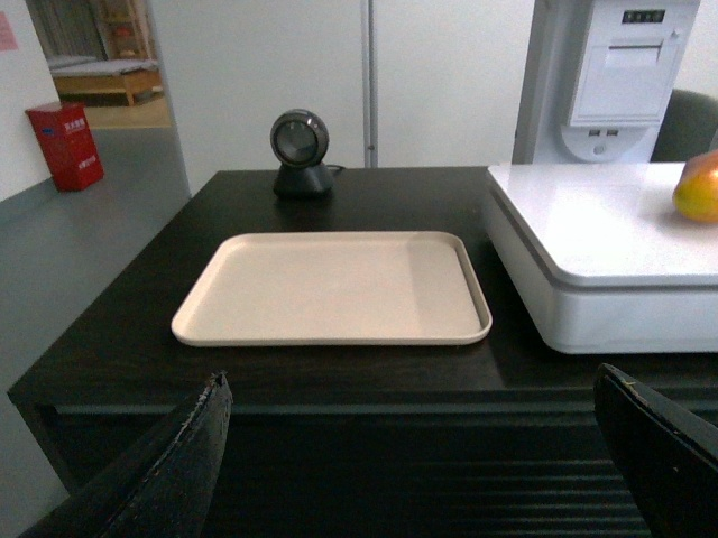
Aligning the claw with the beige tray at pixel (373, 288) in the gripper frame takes 0.5 cm to the left and 18.9 cm down.
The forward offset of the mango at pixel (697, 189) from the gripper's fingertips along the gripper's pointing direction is 29.6 cm.
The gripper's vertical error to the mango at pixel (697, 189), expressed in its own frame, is 6.1 cm down.
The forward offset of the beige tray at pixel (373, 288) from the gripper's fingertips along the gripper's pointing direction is 34.2 cm.
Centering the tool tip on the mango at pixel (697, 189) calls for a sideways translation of 27.5 cm to the right.
